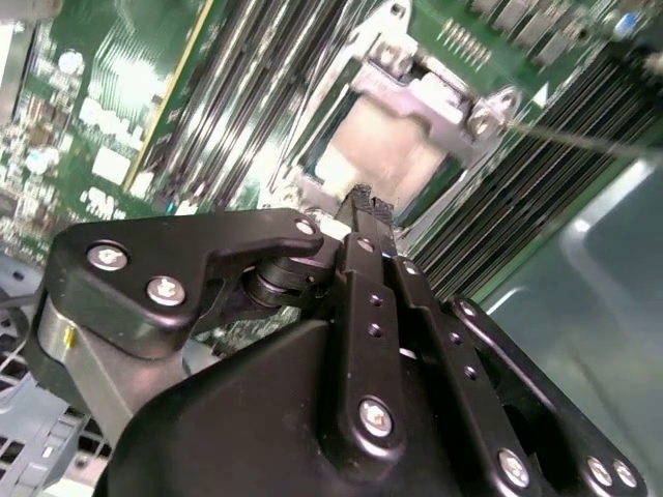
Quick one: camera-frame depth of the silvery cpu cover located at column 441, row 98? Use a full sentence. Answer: The silvery cpu cover located at column 441, row 98 sits 0.155 meters from the camera.
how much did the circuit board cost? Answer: can't tell from a photo
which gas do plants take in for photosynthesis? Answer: carbon dioxide
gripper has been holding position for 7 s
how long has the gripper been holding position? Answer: 7 s
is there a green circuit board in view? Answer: yes
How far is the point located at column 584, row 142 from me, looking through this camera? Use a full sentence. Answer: From the viewpoint of this photo, the point located at column 584, row 142 is 0.167 meters away.
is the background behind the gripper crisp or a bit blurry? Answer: a bit blurry
